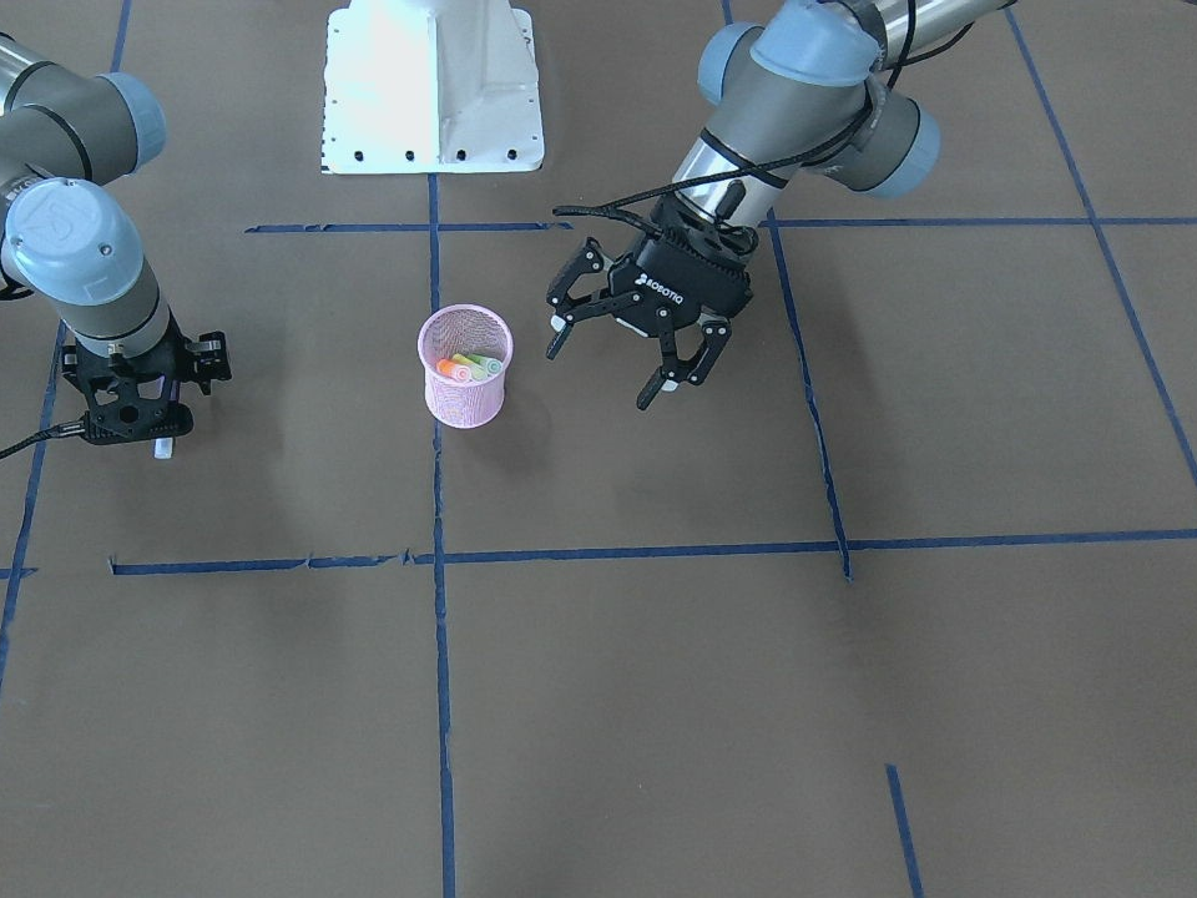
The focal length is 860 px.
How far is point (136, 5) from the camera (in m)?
1.12
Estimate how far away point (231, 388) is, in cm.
89.2
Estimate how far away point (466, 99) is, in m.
1.04
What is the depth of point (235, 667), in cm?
78.4
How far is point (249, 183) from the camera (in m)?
1.01
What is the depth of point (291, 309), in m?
0.94
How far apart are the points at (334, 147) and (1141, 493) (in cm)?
96.1
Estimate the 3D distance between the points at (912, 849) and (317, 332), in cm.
75.3
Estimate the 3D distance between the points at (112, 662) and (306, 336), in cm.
37.8
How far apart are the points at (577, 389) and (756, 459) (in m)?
0.20
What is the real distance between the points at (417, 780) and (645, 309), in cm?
44.9
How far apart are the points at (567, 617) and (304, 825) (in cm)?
29.3
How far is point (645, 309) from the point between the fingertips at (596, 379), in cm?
8.0
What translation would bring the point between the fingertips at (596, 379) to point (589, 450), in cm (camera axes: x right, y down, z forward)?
0.7, 6.1, 13.2
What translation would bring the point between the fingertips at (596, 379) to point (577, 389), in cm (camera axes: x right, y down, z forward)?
-0.1, -0.4, 16.5
